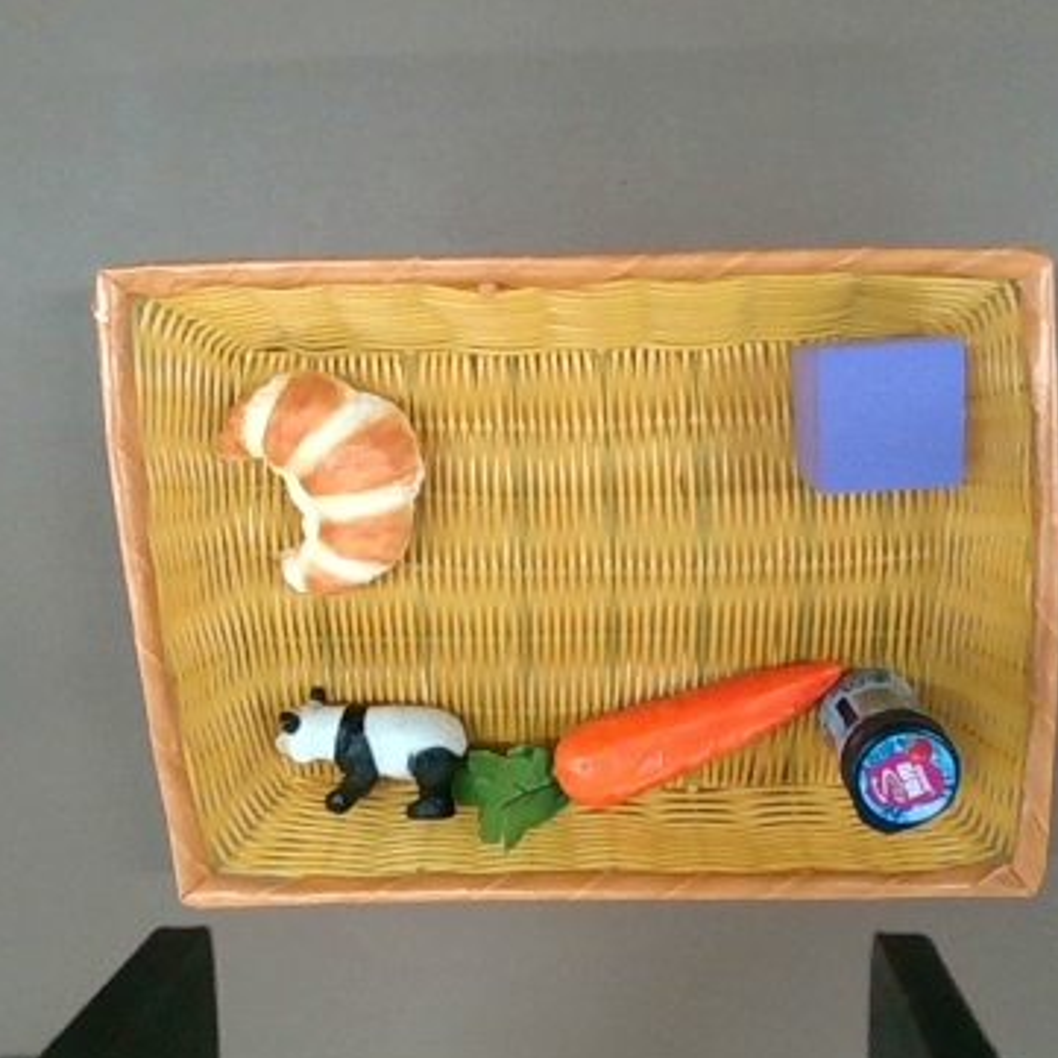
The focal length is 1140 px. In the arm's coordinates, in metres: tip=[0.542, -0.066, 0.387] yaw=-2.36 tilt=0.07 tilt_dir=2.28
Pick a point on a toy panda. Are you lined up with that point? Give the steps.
Toy panda: pixel (379, 742)
Where the gripper would land: (596, 574)
Error right in the picture ≈ -0.102 m
Error up in the picture ≈ -0.073 m
Picture right, in the arm's axes = (cos(yaw), sin(yaw)) = (cos(-2.36), sin(-2.36)) = (-0.710, -0.704)
Picture up, in the arm's axes = (-sin(yaw), cos(yaw)) = (0.704, -0.710)
Move = error right × picture right + error up × picture up = -0.102 × (-0.710, -0.704) + (-0.073) × (0.704, -0.710) = (0.021, 0.124) m
New position = tip + move = (0.542, -0.066) + (0.021, 0.124) = (0.563, 0.058) m
Distance to move = √(0.021² + 0.124²) = 0.126 m
Lined up (within 0.02 m)? 0.126 ≥ 0.02, so no
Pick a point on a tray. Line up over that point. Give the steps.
Tray: pixel (625, 543)
Where the gripper would land: (596, 574)
Error right in the picture ≈ 0.014 m
Error up in the picture ≈ 0.014 m
Picture right, in the arm's axes = (cos(yaw), sin(yaw)) = (cos(-2.36), sin(-2.36)) = (-0.710, -0.704)
Picture up, in the arm's axes = (-sin(yaw), cos(yaw)) = (0.704, -0.710)
Move = error right × picture right + error up × picture up = 0.014 × (-0.710, -0.704) + 0.014 × (0.704, -0.710) = (0.000, -0.020) m
New position = tip + move = (0.542, -0.066) + (0.000, -0.020) = (0.542, -0.086) m
Distance to move = √(0.000² + (-0.020)²) = 0.02000 m
Lined up before the move (within 0.02 m)? 0.02000 ≥ 0.02, so no
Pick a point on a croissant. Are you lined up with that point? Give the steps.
Croissant: pixel (341, 444)
Where the gripper would land: (596, 574)
Error right in the picture ≈ -0.108 m
Error up in the picture ≈ 0.066 m
Picture right, in the arm's axes = (cos(yaw), sin(yaw)) = (cos(-2.36), sin(-2.36)) = (-0.710, -0.704)
Picture up, in the arm's axes = (-sin(yaw), cos(yaw)) = (0.704, -0.710)
Move = error right × picture right + error up × picture up = -0.108 × (-0.710, -0.704) + 0.066 × (0.704, -0.710) = (0.123, 0.029) m
New position = tip + move = (0.542, -0.066) + (0.123, 0.029) = (0.665, -0.037) m
Distance to move = √(0.123² + 0.029²) = 0.126 m
Lined up (within 0.02 m)? 0.126 ≥ 0.02, so no
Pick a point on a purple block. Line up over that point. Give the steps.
Purple block: pixel (880, 405)
Where the gripper would land: (596, 574)
Error right in the picture ≈ 0.120 m
Error up in the picture ≈ 0.078 m
Picture right, in the arm's axes = (cos(yaw), sin(yaw)) = (cos(-2.36), sin(-2.36)) = (-0.710, -0.704)
Picture up, in the arm's axes = (-sin(yaw), cos(yaw)) = (0.704, -0.710)
Move = error right × picture right + error up × picture up = 0.120 × (-0.710, -0.704) + 0.078 × (0.704, -0.710) = (-0.030, -0.140) m
New position = tip + move = (0.542, -0.066) + (-0.030, -0.140) = (0.512, -0.206) m
Distance to move = √((-0.030)² + (-0.140)²) = 0.143 m
Lined up before the move (within 0.02 m)? 0.143 ≥ 0.02, so no
